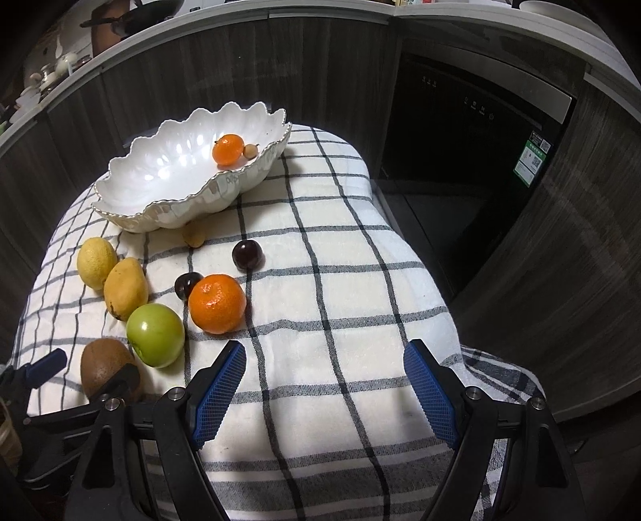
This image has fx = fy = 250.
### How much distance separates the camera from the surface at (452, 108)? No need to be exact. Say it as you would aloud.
Sixteen inches.

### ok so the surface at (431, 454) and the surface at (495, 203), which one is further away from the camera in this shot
The surface at (495, 203).

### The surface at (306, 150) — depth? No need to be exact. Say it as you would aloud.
Fourteen inches.

